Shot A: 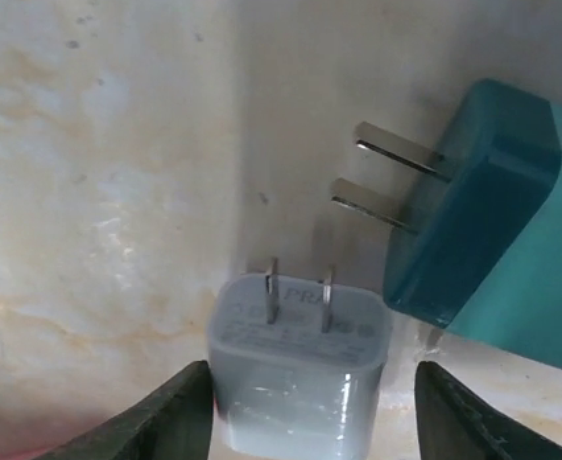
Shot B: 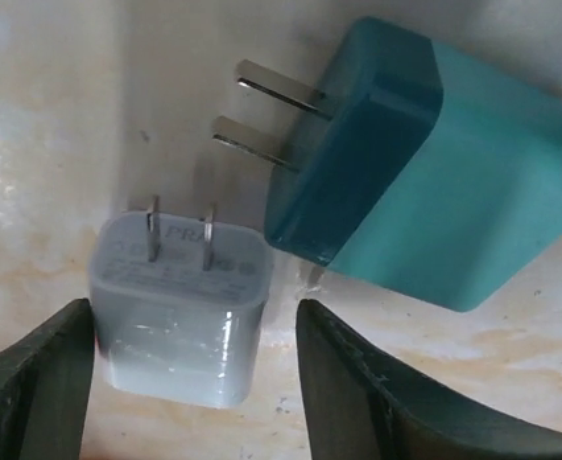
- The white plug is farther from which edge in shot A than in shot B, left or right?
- Left
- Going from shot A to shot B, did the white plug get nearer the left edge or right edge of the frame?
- Left edge
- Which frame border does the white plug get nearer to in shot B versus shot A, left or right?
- Left
